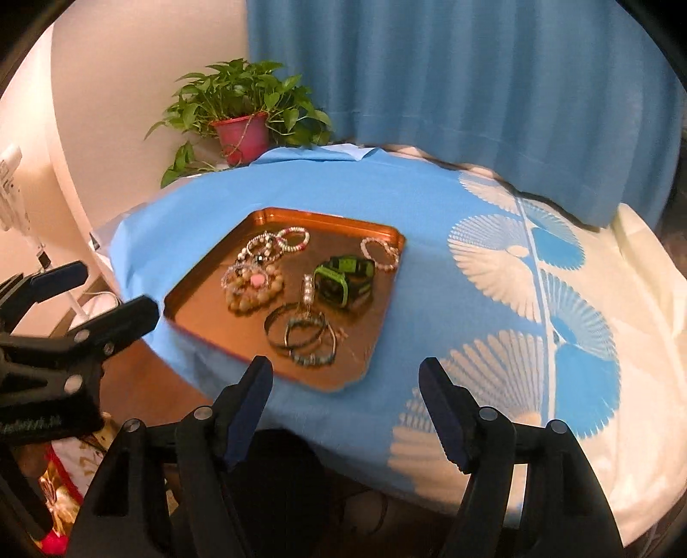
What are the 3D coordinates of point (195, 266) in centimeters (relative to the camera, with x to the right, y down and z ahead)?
(-19.5, -3.1, 30.8)

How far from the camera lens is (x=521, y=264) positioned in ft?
1.124

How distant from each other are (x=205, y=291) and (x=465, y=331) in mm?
310

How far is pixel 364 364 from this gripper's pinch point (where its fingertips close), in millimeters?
112

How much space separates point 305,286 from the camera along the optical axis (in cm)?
29.3

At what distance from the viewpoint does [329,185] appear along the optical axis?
1.628 feet

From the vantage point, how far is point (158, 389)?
2.243 ft

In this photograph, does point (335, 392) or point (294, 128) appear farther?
point (294, 128)

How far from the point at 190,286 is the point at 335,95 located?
586mm

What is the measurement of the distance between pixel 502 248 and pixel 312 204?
328mm

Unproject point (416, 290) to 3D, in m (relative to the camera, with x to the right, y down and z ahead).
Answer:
(0.085, 0.000, 0.302)

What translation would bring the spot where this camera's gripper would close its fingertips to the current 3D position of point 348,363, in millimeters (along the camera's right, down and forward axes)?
(2, 31, 109)

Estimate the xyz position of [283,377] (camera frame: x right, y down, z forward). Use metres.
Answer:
(-0.054, 0.077, 0.222)

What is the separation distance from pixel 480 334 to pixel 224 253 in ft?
1.139

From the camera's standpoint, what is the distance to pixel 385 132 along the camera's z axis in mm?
606

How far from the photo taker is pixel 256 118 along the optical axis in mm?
498

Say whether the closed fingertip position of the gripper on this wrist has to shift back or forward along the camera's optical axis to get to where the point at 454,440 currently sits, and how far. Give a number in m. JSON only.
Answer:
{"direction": "back", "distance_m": 0.060}

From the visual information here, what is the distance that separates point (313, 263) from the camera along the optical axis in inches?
13.15

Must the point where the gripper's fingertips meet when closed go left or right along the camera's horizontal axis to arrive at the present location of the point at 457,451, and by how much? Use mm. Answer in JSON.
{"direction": "right", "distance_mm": 34}

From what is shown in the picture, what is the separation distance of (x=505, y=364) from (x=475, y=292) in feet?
0.338

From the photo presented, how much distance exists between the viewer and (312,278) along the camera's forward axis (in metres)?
0.302

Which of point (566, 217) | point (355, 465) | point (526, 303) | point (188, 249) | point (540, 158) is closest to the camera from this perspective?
point (355, 465)

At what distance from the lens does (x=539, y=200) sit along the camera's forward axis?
1.718ft

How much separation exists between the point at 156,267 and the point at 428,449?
16.03 inches

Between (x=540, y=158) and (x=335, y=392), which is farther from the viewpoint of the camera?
(x=540, y=158)

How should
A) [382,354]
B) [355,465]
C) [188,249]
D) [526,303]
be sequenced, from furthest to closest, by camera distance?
[188,249], [526,303], [382,354], [355,465]

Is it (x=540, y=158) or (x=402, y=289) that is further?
(x=540, y=158)
